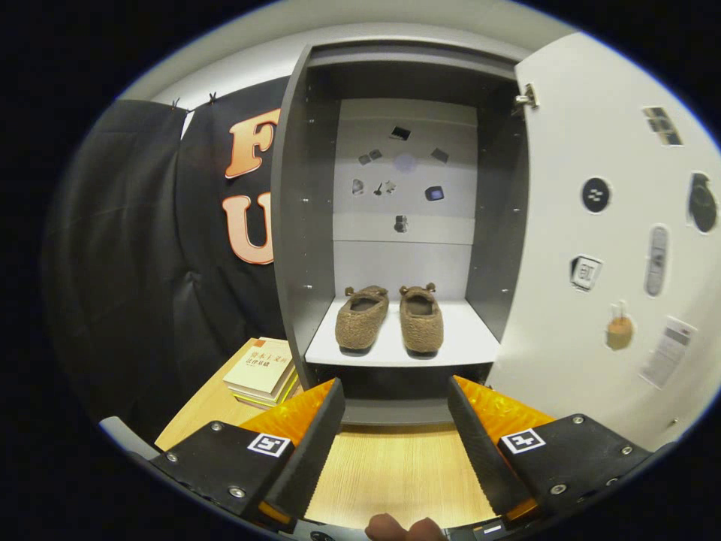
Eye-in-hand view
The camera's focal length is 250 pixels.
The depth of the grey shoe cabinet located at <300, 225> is 376 mm.
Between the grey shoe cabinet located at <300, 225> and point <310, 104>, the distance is 245 mm.
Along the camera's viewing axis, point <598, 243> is 144 mm out.
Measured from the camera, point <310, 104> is 318 mm away.
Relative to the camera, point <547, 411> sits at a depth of 185 mm.
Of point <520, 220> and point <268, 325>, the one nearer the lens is point <520, 220>.
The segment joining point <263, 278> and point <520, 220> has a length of 823 mm.
